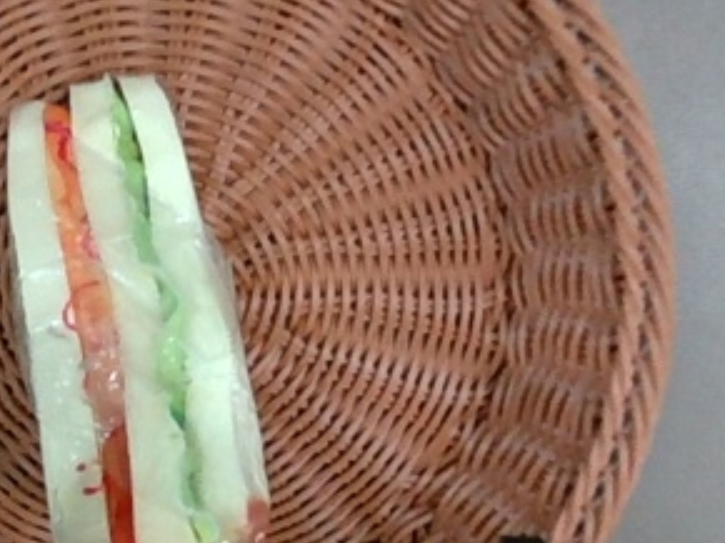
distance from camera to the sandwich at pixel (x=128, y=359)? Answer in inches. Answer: 9.1
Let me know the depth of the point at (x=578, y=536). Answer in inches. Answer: 11.3
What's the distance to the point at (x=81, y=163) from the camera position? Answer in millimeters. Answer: 265
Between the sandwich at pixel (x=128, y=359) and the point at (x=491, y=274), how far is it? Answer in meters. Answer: 0.134
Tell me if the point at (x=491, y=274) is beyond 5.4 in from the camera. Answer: Yes
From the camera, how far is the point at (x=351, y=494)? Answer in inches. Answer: 12.8
